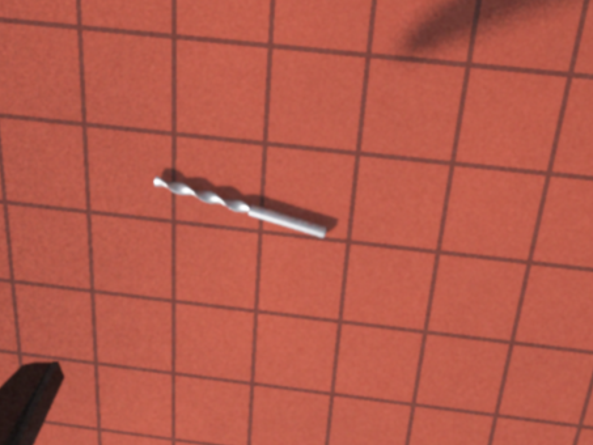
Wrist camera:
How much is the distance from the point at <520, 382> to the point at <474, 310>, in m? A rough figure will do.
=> 0.03 m
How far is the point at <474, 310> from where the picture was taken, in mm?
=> 180 mm
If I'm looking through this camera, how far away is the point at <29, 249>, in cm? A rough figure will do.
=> 20 cm
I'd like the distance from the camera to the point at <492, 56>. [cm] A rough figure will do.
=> 16 cm
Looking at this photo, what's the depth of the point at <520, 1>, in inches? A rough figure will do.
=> 6 in
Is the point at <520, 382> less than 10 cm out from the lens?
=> no
